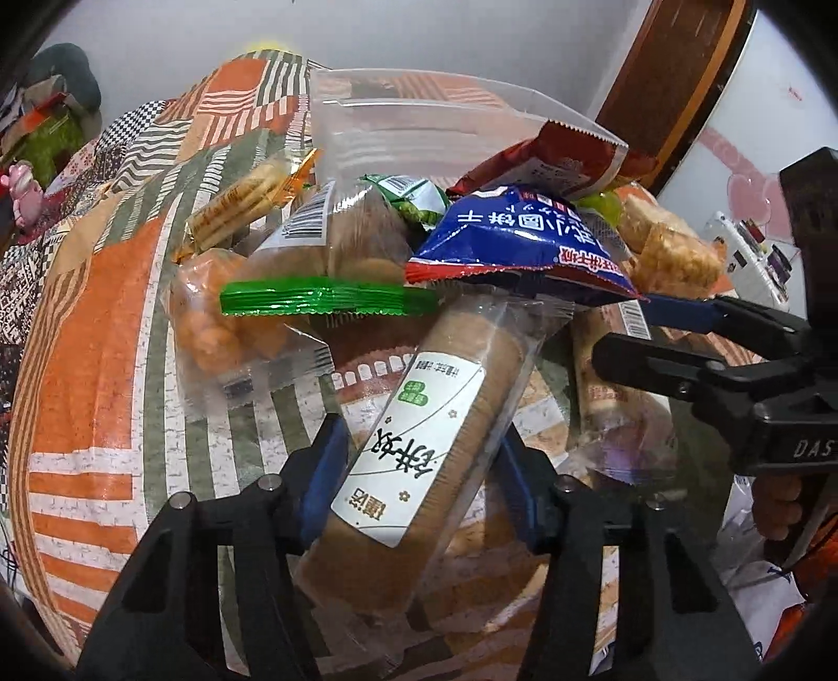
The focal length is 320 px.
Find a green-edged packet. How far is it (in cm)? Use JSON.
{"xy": [315, 301], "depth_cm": 10.9}
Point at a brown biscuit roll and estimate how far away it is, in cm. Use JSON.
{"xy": [419, 461], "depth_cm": 8.4}
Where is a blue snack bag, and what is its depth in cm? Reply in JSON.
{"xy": [524, 236], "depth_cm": 11.6}
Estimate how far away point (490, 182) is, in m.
0.163
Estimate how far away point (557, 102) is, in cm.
25.2
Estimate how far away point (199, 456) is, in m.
0.105
